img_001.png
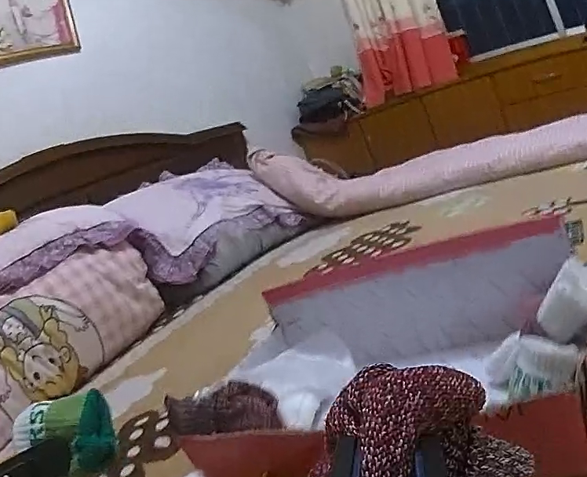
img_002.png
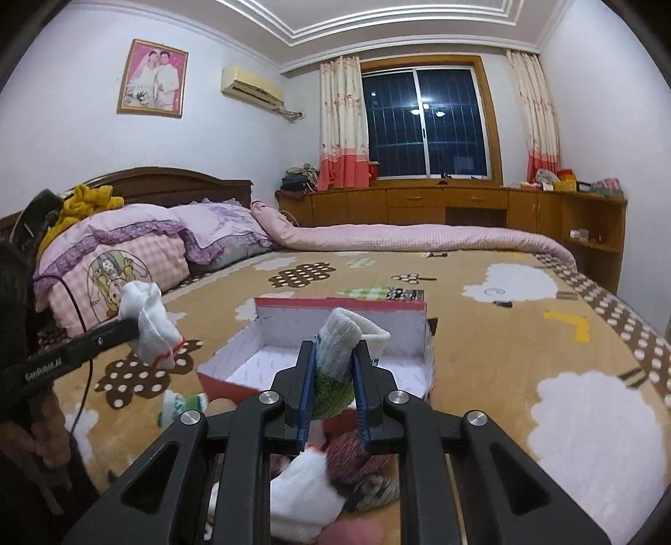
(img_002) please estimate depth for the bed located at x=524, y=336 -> 34.5 centimetres
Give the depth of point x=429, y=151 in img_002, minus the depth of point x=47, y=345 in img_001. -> 160.5 centimetres
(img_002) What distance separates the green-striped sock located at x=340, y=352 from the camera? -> 10.8 centimetres
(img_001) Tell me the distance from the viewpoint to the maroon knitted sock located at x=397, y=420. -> 11.1 centimetres
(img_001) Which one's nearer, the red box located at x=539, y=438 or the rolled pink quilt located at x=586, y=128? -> The red box
